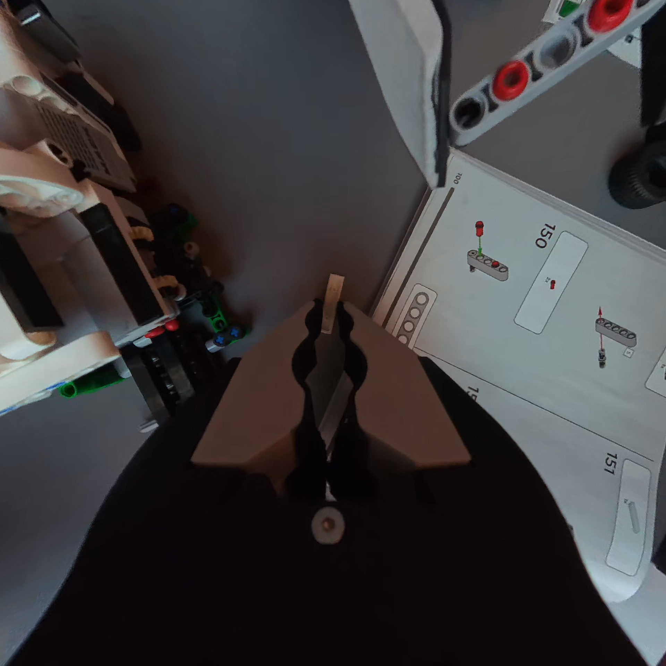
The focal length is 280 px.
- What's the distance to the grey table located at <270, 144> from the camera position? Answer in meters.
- Approximately 0.147 meters.
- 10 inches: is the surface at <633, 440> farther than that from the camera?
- No.
